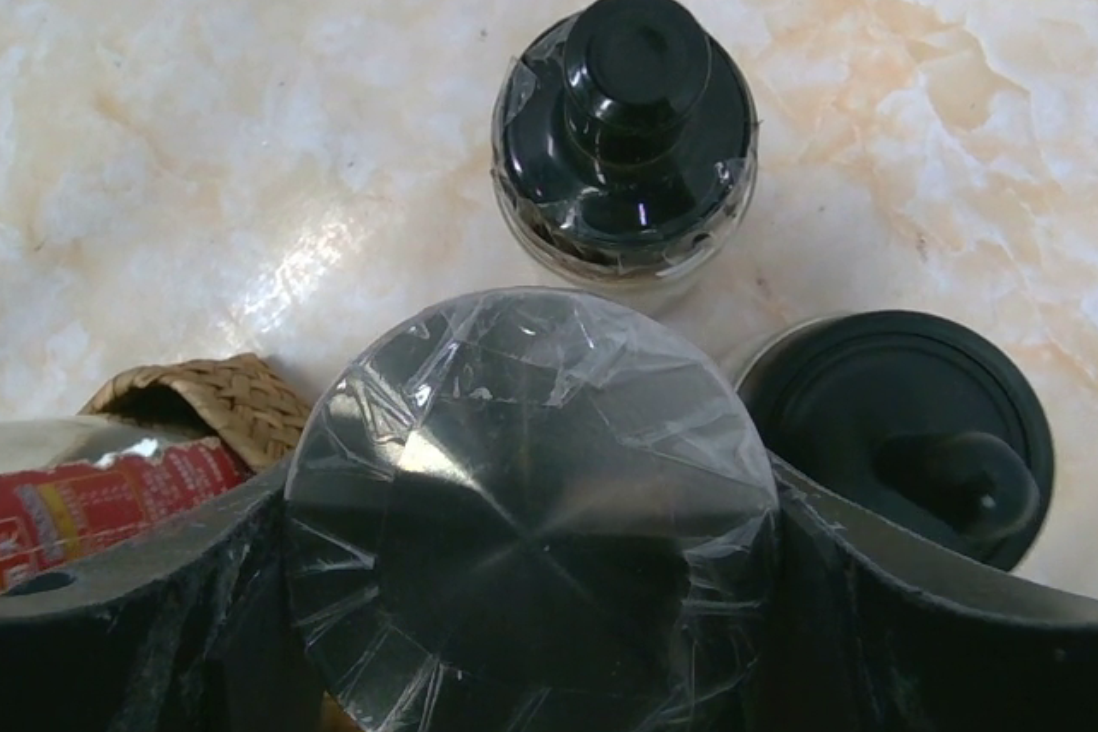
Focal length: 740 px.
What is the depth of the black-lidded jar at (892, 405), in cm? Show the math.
Actual size: about 6.0 cm
Edge pixels: (769, 344), (1052, 486)
Size in pixels = sqrt((1052 - 769)^2 + (486 - 344)^2) = 317 px
Distance from the camera = focal length * actual size / size in pixels = 740 * 6.0 / 317 = 14.0 cm
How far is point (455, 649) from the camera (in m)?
0.10
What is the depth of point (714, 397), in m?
0.10
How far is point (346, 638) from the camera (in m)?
0.10
